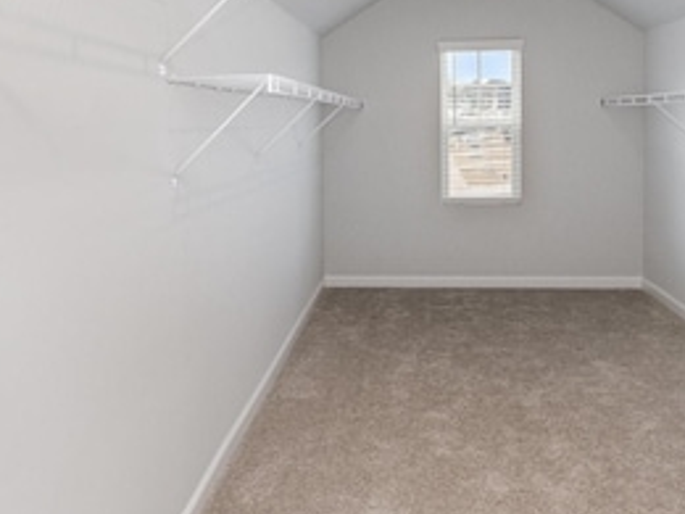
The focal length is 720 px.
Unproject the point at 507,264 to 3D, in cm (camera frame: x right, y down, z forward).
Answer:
(128, 3, 554)

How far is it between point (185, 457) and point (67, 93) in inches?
51.4

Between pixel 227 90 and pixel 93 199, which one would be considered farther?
pixel 227 90

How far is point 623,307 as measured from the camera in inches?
195

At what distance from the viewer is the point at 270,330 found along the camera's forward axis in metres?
3.65

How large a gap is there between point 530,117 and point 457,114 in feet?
1.85

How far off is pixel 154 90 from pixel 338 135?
3.60 m

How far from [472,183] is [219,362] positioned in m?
3.24

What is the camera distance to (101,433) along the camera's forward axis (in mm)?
1736

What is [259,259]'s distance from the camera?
11.1ft

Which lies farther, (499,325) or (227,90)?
(499,325)

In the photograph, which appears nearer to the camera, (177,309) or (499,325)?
(177,309)

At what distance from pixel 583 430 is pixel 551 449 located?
24 centimetres

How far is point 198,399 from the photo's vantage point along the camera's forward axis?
2.49m

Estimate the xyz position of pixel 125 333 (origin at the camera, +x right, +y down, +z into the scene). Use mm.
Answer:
(-522, 169, 1829)

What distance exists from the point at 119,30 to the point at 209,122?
0.69 meters

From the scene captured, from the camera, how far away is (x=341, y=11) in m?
4.69

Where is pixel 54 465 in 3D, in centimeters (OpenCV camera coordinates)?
(-56, 39, 153)

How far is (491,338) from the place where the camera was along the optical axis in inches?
172

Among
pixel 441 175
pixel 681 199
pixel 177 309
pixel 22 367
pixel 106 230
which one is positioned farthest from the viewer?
pixel 441 175

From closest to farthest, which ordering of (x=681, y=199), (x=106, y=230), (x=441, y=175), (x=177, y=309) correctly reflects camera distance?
(x=106, y=230) < (x=177, y=309) < (x=681, y=199) < (x=441, y=175)

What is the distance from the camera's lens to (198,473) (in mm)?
2518

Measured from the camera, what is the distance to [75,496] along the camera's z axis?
164 cm
